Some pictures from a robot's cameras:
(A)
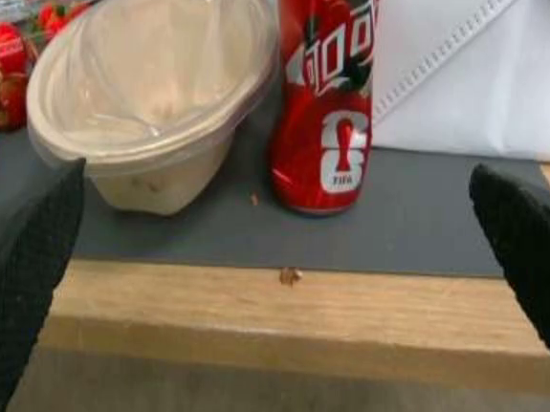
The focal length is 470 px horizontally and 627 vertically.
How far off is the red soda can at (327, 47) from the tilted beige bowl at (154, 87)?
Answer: 0.140 m
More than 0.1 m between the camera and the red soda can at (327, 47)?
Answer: Yep
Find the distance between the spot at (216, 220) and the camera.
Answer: 0.287 m
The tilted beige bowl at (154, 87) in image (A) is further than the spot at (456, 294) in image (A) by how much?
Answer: 0.070 m
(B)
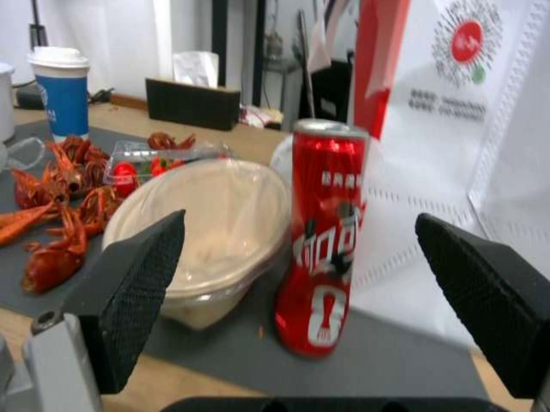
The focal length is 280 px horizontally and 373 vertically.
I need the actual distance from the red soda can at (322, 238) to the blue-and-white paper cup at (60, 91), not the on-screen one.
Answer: 0.525 m
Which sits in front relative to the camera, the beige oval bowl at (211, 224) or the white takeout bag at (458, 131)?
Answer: The white takeout bag
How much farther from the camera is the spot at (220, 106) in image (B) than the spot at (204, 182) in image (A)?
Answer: 0.417 m
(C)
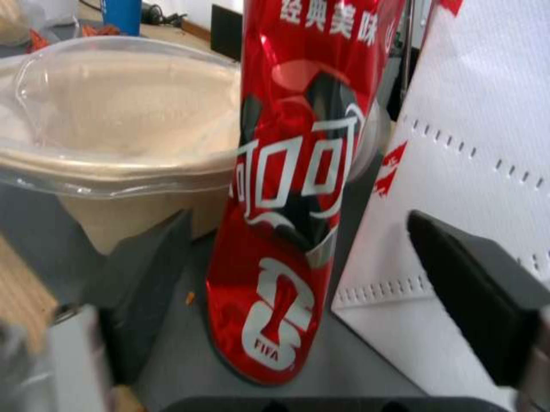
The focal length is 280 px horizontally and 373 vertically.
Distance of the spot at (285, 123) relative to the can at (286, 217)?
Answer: 0.024 m
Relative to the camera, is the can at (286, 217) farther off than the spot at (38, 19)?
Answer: Nope
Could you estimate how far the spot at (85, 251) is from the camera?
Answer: 0.163 m
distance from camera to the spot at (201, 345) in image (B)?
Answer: 0.229 m
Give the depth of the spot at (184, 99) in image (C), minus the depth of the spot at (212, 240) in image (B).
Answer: -0.070 m
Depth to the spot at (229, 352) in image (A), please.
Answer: 0.240 m
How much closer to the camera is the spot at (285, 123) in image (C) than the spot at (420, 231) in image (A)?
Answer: 0.191 m
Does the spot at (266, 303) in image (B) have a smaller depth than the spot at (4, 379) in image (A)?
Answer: Nope
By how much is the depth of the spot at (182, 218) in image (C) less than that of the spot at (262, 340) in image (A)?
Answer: 0.124 m
